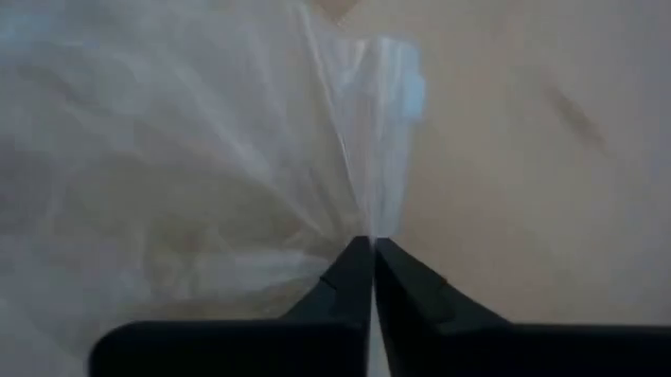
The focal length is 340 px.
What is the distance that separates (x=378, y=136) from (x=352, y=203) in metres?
0.025

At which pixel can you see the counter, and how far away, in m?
(528, 157), 0.120 m

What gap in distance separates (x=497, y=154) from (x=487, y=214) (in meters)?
0.021

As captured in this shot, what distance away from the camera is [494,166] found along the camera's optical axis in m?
0.119

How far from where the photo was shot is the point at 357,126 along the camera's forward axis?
11.6 cm

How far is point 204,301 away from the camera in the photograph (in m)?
0.110

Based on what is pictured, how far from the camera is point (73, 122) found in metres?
0.108

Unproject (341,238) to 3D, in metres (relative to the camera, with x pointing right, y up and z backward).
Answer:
(0.002, -0.017, -0.115)

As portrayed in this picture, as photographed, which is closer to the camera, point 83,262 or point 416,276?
point 416,276

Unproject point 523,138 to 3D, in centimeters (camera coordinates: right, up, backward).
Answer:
(6.6, 1.8, -12.0)

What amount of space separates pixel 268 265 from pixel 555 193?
0.339ft

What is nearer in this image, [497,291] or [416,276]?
[416,276]

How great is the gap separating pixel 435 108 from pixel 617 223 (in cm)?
7.9

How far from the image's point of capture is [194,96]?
0.365ft

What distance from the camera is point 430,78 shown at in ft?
0.387

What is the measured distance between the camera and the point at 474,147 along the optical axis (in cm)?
11.9

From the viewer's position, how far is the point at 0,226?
0.348 ft

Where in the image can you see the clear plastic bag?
(179, 136)
